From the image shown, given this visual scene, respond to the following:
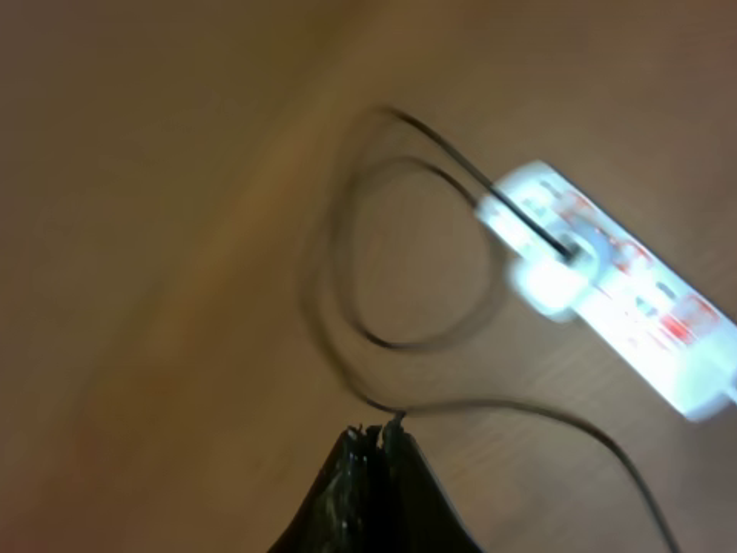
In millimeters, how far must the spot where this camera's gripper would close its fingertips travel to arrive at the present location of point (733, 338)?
315

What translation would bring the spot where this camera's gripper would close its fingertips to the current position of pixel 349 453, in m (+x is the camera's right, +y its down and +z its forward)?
(-0.006, -0.006, -0.015)

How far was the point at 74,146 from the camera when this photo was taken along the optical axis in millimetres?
451

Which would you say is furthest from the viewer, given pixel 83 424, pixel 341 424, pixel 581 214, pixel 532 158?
pixel 83 424

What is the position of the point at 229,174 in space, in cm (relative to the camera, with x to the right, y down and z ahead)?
(-15.8, -11.7, 57.5)

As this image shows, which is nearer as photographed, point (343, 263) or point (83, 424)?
point (343, 263)

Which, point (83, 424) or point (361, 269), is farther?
point (83, 424)

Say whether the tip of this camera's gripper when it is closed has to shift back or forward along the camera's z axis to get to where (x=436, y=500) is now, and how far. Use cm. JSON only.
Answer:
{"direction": "back", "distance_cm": 2.9}

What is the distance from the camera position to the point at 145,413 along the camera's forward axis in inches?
25.20

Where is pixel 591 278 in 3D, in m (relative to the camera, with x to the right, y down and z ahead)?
(0.152, 0.002, 0.331)

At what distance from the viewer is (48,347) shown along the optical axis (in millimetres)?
625

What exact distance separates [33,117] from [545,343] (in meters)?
0.45

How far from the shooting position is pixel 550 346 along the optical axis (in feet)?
1.27

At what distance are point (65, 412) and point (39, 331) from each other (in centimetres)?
19.8

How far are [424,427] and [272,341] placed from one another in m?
0.19

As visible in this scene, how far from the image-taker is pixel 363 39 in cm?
50.2

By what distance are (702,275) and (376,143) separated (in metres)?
0.30

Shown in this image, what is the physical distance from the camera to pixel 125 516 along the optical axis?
64.8 cm

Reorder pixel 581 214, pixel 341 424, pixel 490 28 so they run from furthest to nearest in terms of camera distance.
pixel 341 424, pixel 490 28, pixel 581 214

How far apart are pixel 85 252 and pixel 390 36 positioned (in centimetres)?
39.4

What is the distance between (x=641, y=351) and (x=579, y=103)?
0.648 feet

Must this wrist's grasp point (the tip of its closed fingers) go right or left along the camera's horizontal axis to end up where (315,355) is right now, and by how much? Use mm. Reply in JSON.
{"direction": "left", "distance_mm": 56}

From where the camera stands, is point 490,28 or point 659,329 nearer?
point 659,329

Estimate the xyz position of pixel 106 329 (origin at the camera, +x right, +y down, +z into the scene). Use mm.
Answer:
(-340, 69, 658)

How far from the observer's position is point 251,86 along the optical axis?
19.90 inches

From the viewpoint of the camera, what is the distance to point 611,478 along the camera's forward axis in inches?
14.16

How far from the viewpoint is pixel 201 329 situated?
1.957 feet
